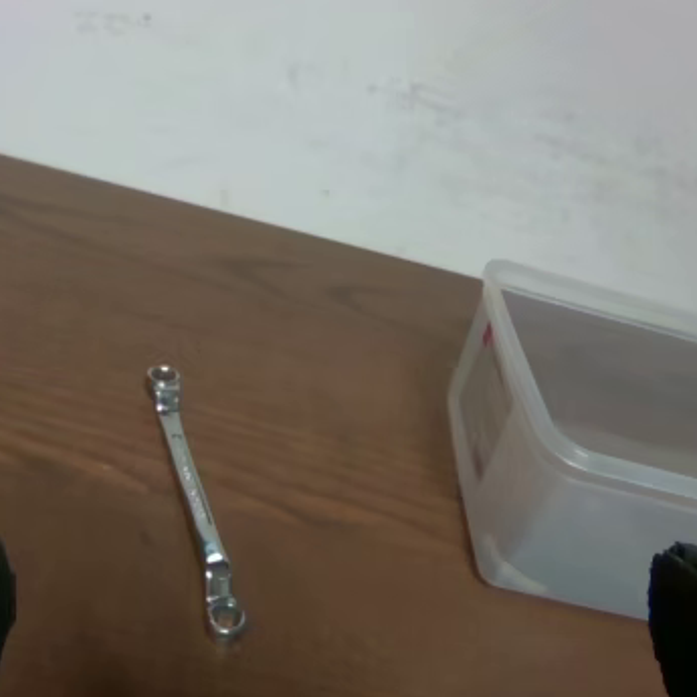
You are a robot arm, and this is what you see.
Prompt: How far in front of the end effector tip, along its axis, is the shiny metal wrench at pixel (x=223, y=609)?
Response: 12.2cm

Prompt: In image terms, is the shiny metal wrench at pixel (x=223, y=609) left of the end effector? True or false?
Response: true

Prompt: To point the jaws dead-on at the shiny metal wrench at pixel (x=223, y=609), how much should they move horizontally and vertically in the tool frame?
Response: 4.4cm left; 14.3cm down

